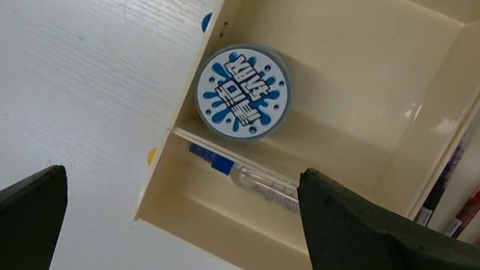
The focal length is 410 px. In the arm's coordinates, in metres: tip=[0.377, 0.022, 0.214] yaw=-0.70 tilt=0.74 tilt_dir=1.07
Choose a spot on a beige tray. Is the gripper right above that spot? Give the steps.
Beige tray: pixel (437, 2)
Where the gripper would land: (222, 124)
Offset right in the image: about 0.140 m
Offset up in the image: about 0.082 m
Image right, in the arm's axes = (cos(yaw), sin(yaw)) = (cos(-0.70), sin(-0.70)) = (0.765, -0.644)
Image up, in the arm's axes = (-sin(yaw), cos(yaw)) = (0.644, 0.765)
Move = offset right * image right + offset up * image up = 0.140 * (0.765, -0.644) + 0.082 * (0.644, 0.765) = (0.160, -0.027) m
New position = tip + move = (0.377, 0.022) + (0.160, -0.027) = (0.537, -0.005) m
Distance to move = sqrt(0.160^2 + (-0.027)^2) = 0.162 m
Lined up (within 0.02 m)? 0.162 >= 0.02, so no
